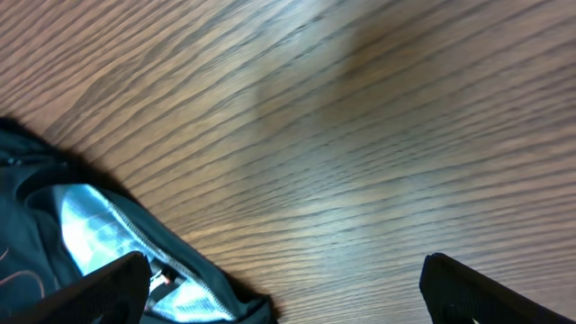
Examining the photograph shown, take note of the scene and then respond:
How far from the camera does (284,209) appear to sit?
0.634 ft

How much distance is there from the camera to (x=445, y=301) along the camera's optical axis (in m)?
0.082

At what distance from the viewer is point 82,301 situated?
0.065 m

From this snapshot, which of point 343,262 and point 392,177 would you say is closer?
point 392,177

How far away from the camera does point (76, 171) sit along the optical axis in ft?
0.675

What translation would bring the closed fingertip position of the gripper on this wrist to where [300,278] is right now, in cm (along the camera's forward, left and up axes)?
(12.5, -1.1, -5.4)

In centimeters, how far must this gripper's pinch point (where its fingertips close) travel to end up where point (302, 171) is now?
8.9

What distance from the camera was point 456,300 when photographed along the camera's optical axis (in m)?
0.077

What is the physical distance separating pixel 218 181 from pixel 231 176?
0.035ft

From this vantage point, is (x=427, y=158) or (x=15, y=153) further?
(x=15, y=153)

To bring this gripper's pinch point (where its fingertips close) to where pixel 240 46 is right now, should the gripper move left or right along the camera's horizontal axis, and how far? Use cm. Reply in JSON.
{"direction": "left", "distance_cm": 2.3}

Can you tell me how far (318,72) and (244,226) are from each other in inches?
4.59

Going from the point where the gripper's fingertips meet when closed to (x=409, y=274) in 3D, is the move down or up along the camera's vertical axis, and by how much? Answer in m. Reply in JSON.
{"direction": "down", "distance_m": 0.043}

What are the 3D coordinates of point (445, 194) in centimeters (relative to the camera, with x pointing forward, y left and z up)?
(16.8, -9.3, -2.0)

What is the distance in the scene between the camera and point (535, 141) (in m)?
0.147

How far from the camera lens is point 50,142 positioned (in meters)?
0.203

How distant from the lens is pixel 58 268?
0.216 metres

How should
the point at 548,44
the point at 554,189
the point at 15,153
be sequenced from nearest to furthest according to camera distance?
1. the point at 548,44
2. the point at 554,189
3. the point at 15,153

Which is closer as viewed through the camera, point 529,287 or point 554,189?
point 554,189

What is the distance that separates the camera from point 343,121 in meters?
0.160

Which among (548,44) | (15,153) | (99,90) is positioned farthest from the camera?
(15,153)

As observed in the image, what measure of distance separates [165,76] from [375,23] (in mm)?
116

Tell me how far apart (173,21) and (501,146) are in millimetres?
183

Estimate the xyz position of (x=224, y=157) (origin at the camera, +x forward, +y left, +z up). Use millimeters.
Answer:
(184, 38, 2)

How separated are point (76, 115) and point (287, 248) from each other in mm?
167

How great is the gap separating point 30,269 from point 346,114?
26.1 centimetres

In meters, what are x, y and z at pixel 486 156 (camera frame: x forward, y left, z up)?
(0.154, -0.107, 0.002)
